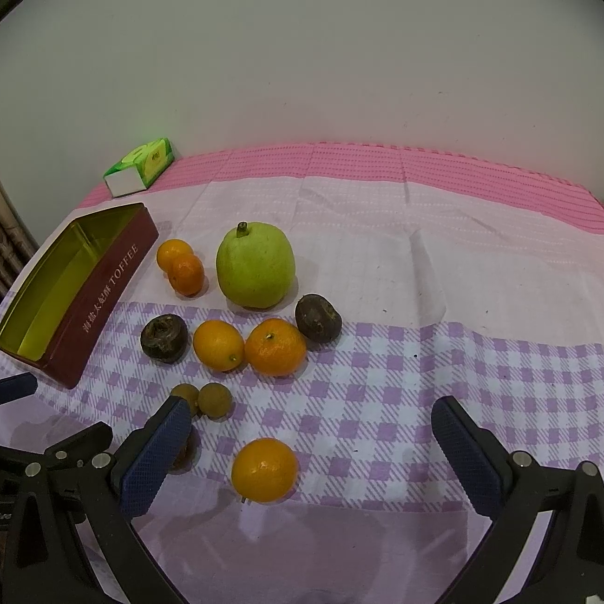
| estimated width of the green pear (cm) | 6.0 |
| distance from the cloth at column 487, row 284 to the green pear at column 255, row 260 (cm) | 21.0 |
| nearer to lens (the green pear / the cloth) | green pear |
